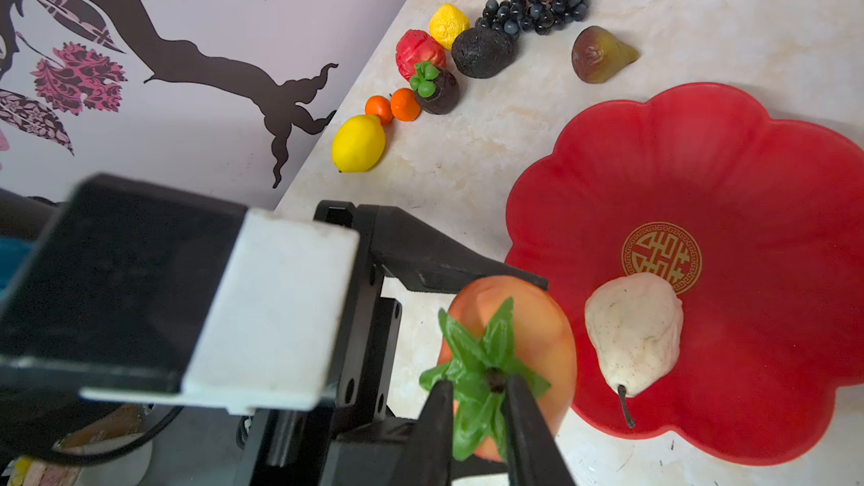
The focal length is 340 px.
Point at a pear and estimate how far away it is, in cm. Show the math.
Location: (634, 333)
Opposite edges: (599, 362), (681, 333)
Span in pixels = √((681 − 599)² + (362 − 333)²) = 87 px
True span ≈ 5.9 cm
Depth = focal length × true span ÷ span in pixels = 340 × 5.9 ÷ 87 = 23.1 cm
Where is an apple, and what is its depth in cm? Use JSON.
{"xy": [541, 343], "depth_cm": 11.6}
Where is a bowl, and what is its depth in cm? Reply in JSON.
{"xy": [770, 173], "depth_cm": 25.6}
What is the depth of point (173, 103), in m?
0.519
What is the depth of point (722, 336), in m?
0.253
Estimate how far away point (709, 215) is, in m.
0.286
